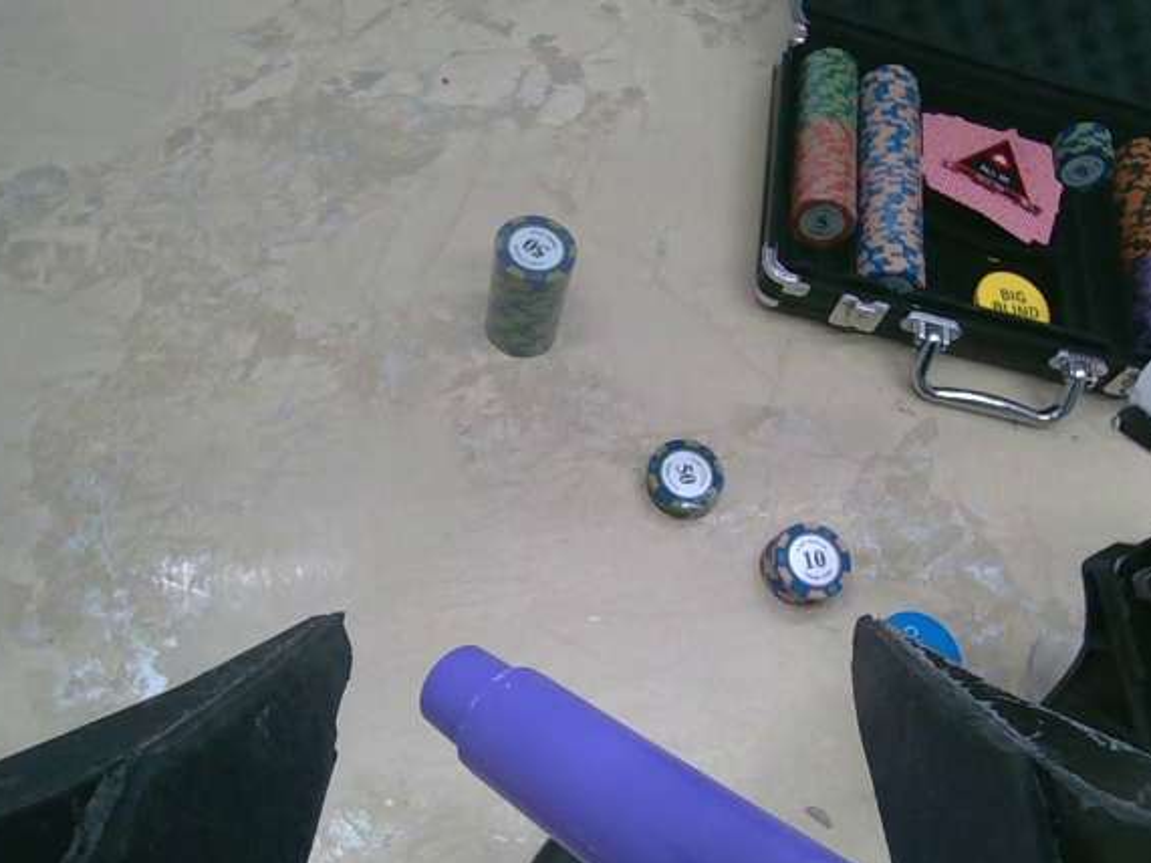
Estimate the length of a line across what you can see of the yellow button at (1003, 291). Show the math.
True size ≈ 4.8 cm
Endpoints: (975, 284), (1048, 303)
Apparent size = √((1048 − 975)² + (303 − 284)²) = 75 px
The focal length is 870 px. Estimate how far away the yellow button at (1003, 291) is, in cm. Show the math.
Distance from the camera = focal length × true size / apparent size = 870 × 4.8 / 75 = 55.7 cm
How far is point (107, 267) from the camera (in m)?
0.437
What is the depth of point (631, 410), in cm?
46.9
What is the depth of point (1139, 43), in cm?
58.6
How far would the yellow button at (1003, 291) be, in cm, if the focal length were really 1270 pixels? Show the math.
Distance from the camera = focal length × true size / apparent size = 1270 × 4.8 / 75 = 81.3 cm
